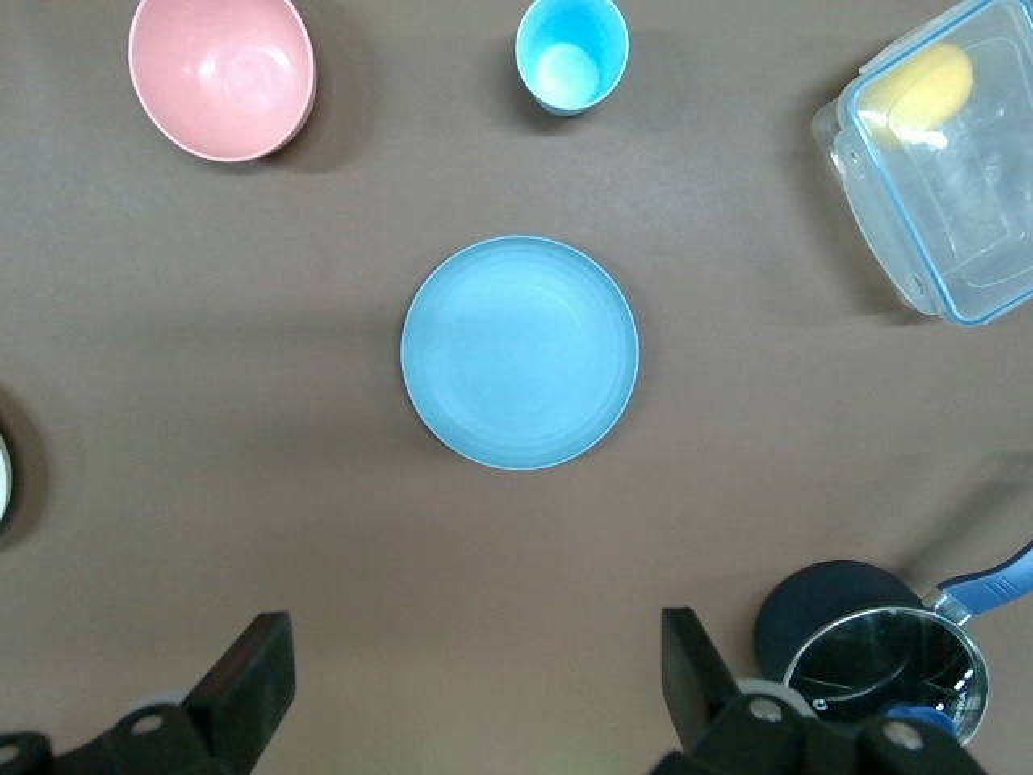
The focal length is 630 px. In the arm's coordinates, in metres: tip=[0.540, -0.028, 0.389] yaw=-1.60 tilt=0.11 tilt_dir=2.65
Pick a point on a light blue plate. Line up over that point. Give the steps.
Light blue plate: at (518, 335)
Going straight down, the gripper lands at: (526, 361)
Error right in the picture ≈ -0.007 m
Error up in the picture ≈ 0.024 m
Picture right, in the arm's axes = (cos(yaw), sin(yaw)) = (cos(-1.60), sin(-1.60)) = (-0.029, -1.000)
Picture up, in the arm's axes = (-sin(yaw), cos(yaw)) = (1.000, -0.029)
Move = error right · picture right + error up · picture up = -0.007 · (-0.029, -1.000) + 0.024 · (1.000, -0.029) = (0.024, 0.006) m
New position = tip + move = (0.540, -0.028) + (0.024, 0.006) = (0.564, -0.022) m
Length of the move = √(0.024² + 0.006²) = 0.025 m
Lined up already (within 0.02 m)? 0.025 ≥ 0.02, so no
